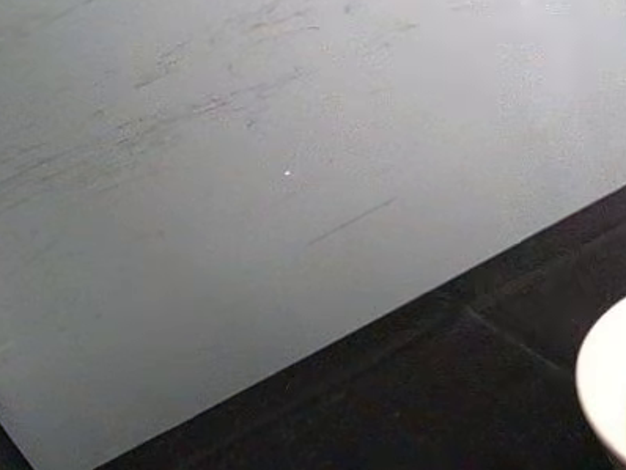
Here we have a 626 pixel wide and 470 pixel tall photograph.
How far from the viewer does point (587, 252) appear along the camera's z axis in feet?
1.40

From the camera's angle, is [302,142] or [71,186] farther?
[302,142]

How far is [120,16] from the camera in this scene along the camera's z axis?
1.989ft

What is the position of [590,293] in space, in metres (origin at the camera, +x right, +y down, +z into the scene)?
(0.173, 0.036, 0.388)

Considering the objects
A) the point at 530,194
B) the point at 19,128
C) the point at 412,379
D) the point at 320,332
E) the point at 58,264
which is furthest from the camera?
the point at 530,194

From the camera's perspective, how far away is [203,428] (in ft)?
1.31

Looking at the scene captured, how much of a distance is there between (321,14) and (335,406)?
45.3 centimetres

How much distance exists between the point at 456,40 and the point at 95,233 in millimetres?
466

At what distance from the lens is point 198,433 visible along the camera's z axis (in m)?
0.40

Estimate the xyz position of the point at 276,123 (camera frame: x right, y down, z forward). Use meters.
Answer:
(-0.041, -0.122, 0.684)

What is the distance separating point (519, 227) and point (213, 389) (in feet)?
1.49

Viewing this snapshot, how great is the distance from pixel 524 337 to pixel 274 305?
1.322ft

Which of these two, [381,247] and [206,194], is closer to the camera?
[206,194]

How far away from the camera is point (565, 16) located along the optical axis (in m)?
0.78

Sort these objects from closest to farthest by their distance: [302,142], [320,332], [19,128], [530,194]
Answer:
[19,128], [302,142], [320,332], [530,194]

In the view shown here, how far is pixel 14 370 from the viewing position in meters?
0.65

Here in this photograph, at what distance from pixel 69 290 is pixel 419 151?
0.43 m

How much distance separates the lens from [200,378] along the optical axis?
0.72 meters

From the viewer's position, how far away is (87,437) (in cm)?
69.3

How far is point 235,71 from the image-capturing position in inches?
25.84

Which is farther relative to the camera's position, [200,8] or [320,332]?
[320,332]

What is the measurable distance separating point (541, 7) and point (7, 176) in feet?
2.10

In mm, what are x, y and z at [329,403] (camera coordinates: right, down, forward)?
(10, 104, 379)
